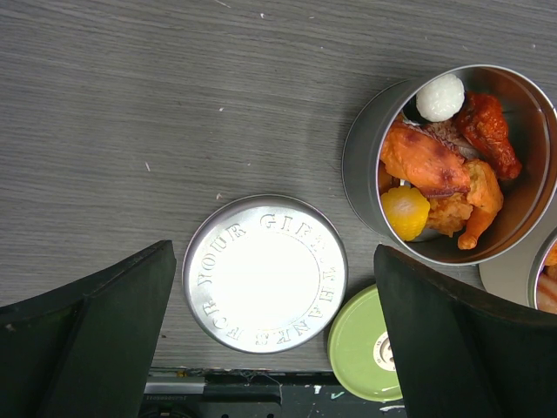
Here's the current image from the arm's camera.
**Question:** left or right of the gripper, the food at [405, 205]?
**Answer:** right

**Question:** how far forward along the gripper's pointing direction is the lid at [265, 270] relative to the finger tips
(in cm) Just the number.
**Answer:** 5.1

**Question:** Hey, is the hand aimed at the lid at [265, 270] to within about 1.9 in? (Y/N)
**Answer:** N

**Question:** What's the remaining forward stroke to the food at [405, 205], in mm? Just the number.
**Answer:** 77

